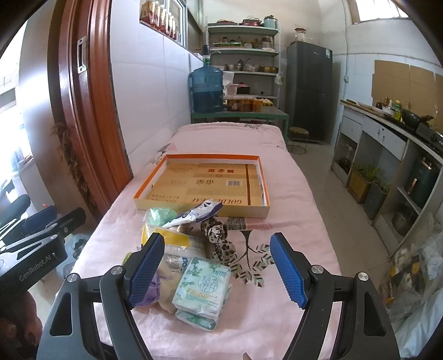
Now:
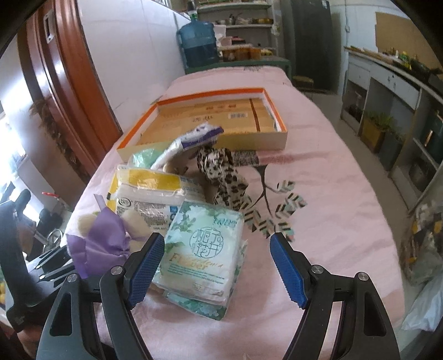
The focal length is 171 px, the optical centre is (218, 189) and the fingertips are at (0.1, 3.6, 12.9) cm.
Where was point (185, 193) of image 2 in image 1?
[192, 249]
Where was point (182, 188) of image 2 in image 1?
[191, 245]
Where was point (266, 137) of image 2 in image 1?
[253, 210]
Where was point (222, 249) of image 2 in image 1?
[217, 288]
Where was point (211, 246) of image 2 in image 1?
[211, 286]
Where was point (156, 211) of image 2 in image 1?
[173, 260]
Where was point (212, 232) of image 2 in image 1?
[212, 277]
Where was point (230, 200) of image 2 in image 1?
[223, 259]
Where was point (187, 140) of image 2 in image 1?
[199, 216]
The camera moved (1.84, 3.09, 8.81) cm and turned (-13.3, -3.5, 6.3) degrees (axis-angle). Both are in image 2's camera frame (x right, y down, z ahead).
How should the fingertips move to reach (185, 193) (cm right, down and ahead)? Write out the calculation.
In image 1: (192, 249)
Lens distortion: small
Corrected for the turn = (192, 249) rotated by (13.3, 3.5, -6.3) degrees = (208, 209)
Shift in x = 208 - 185 = 23 px
Pixels from centre = 208 - 218 = -10 px
Depth = (focal length * move right - pixels from centre * move ahead) / shift = (171 * 1.84 - (-10) * 8.81) / 23 = (314.64 - (-88.1)) / 23 = 402.74 / 23 = 17.5 cm
Right of the camera = (x - centre x) * depth / focal length = (185 - 218) * 17.5 / 171 = -3.4 cm
Down from the camera = (y - centre y) * depth / focal length = (193 - 189) * 17.5 / 171 = 0.4 cm
Offset = (right, down, depth) - fingertips = (-3.4, 0.4, 17.5) - (0.1, 3.6, 12.9) = (-3.5, -3.2, 4.6) cm
Is that point where the fingertips would close? no
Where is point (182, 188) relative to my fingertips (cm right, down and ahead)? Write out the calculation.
In image 1: (191, 245)
Lens distortion: too large to triangulate
Estimated depth ≈ 18.0 cm
Right of the camera = (x - centre x) * depth / focal length = (182 - 218) * 18.0 / 171 = -3.8 cm
Down from the camera = (y - centre y) * depth / focal length = (188 - 189) * 18.0 / 171 = -0.1 cm
Offset = (right, down, depth) - fingertips = (-3.8, -0.1, 18.0) - (0.1, 3.6, 12.9) = (-3.9, -3.7, 5.1) cm
Is that point where the fingertips would close? no
